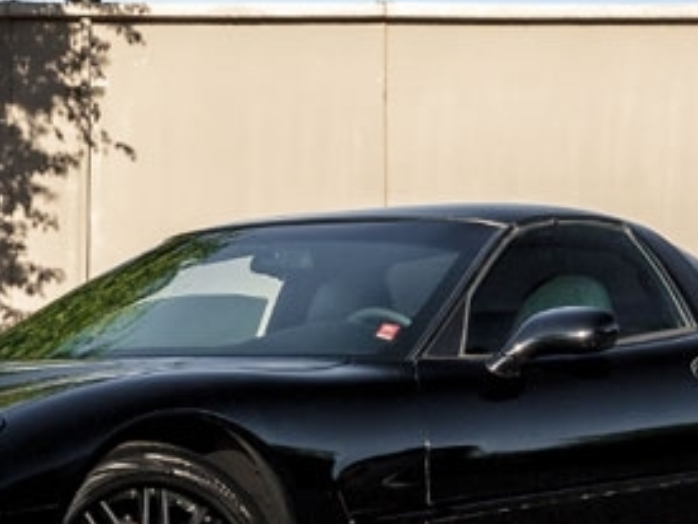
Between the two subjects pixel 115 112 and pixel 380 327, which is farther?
pixel 115 112

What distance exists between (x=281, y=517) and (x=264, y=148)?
55.7 feet

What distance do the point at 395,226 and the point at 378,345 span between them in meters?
0.74

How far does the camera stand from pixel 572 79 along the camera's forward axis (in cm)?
2304

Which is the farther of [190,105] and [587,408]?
[190,105]

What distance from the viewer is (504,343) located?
6.81 m

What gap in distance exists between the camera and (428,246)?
7.07m

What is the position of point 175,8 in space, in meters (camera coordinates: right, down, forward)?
(-1.55, -2.27, 22.76)

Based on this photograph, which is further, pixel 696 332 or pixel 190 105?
pixel 190 105

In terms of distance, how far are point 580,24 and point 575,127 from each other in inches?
36.6

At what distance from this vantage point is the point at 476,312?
6.83m

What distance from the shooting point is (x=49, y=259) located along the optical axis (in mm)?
22679

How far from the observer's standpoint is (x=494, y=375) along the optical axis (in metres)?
6.54

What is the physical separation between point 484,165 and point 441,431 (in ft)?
54.8

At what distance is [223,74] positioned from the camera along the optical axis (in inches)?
899

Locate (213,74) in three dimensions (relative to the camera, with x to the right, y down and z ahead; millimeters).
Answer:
(-1219, -1685, 22853)

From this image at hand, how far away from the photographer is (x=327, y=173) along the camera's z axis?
22961 millimetres

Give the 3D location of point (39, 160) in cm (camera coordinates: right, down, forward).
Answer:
(-278, -91, 2268)

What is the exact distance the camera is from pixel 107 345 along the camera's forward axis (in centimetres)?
685

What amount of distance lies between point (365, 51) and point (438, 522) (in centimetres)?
1685

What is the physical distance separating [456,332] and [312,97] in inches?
641
